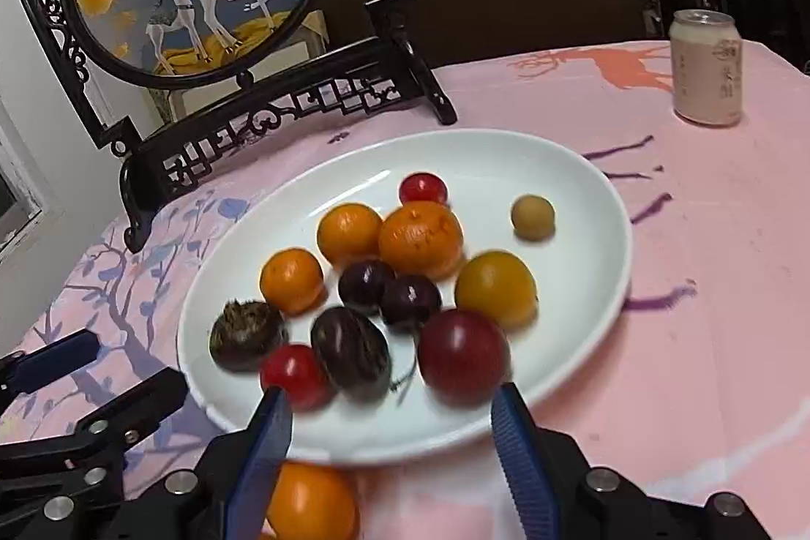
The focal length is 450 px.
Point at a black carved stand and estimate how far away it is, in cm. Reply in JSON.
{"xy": [370, 75], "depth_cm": 45.9}
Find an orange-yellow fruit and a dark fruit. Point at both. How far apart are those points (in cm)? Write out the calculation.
Orange-yellow fruit: pixel (313, 500), depth: about 15.0 cm
Dark fruit: pixel (464, 355), depth: about 16.5 cm
Difference across the image: about 7.7 cm
Depth difference = 16.5 - 15.0 = 1.5 cm
Total distance = sqrt(difference across the image^2 + depth difference^2) = sqrt(7.7^2 + 1.5^2) = 7.8 cm
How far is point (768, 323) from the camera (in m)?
0.155
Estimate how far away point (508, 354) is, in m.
0.171
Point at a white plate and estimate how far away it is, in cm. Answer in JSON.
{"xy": [488, 167], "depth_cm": 29.9}
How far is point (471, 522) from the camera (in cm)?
15.0
